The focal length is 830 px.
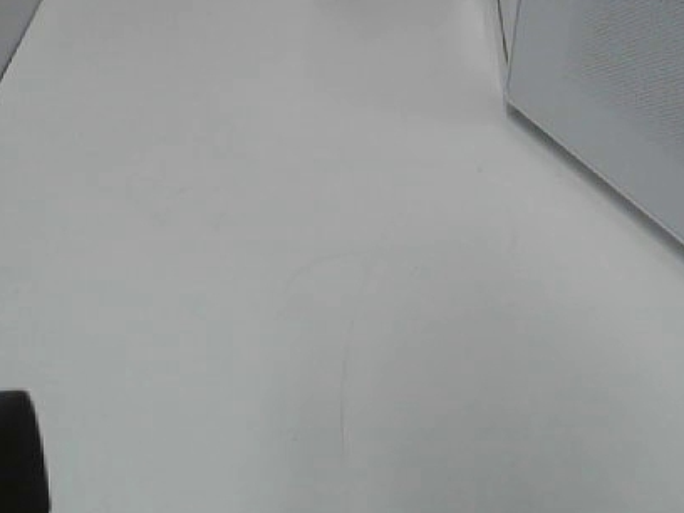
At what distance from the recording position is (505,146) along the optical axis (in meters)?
0.516

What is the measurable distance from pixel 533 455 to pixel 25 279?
28.8 centimetres

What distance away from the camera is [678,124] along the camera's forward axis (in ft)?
1.305

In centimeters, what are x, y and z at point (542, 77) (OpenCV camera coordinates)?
(11.9, -10.6, 48.6)

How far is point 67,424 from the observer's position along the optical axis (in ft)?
1.340

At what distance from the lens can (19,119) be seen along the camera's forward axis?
55.8cm

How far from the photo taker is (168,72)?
583 millimetres

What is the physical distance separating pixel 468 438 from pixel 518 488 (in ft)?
0.104

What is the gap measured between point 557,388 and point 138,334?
0.216 metres

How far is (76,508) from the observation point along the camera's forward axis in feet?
1.249

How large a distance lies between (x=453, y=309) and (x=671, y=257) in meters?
0.126

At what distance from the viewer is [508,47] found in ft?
1.706

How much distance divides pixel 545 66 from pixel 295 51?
0.633 feet

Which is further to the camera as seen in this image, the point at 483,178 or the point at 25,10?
the point at 25,10

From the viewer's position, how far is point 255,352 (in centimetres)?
42.9

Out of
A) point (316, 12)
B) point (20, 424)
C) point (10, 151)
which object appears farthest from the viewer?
point (316, 12)

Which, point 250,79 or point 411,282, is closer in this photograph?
point 411,282

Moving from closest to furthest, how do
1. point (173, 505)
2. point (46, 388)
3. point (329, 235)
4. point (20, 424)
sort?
point (20, 424) → point (173, 505) → point (46, 388) → point (329, 235)

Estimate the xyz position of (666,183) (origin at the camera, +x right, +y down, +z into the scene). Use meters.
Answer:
(0.169, -0.038, 0.428)

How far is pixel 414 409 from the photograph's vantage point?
1.320 ft

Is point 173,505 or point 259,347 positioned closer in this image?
point 173,505

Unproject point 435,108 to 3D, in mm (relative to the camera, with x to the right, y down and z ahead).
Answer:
(62, -99, 544)

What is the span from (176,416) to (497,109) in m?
0.284
